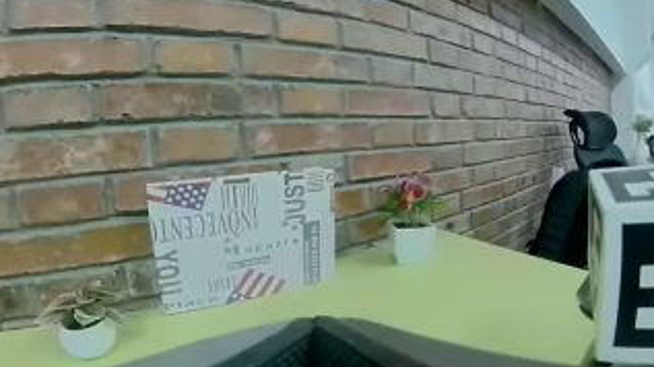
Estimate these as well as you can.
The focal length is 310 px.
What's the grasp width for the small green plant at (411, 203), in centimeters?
8.9cm or so.
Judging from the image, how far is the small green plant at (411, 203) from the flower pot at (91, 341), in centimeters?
It comes to 46.2cm.
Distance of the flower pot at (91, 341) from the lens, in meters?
I'd estimate 0.260m.
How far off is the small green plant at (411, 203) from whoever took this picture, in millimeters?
I'd say 477mm.
